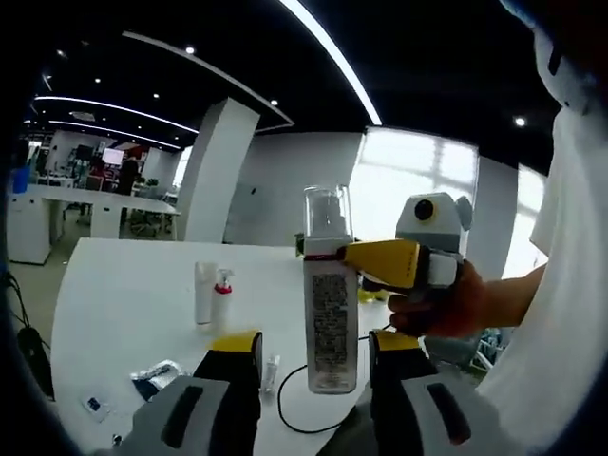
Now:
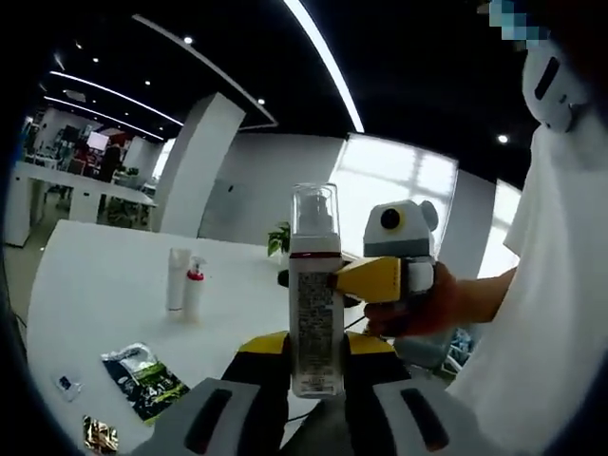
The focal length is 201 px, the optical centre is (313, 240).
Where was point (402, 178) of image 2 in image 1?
[424, 168]
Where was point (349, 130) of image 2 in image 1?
[366, 124]
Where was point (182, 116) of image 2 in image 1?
[197, 124]
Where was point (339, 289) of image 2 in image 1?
moved
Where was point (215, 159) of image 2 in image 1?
[234, 163]
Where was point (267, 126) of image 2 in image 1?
[283, 127]
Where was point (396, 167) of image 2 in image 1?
[417, 158]
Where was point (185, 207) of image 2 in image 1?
[209, 213]
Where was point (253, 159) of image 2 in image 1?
[273, 160]
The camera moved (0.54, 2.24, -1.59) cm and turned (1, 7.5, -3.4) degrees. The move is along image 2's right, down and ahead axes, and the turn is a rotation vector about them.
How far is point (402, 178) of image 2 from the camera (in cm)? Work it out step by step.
Same point in image 1: (424, 168)
Lens distortion: too large to triangulate
Estimated depth ≈ 251.6 cm
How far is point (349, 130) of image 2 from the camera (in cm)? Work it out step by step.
Same point in image 1: (366, 124)
Lens distortion: too large to triangulate
Estimated depth ≈ 281.8 cm
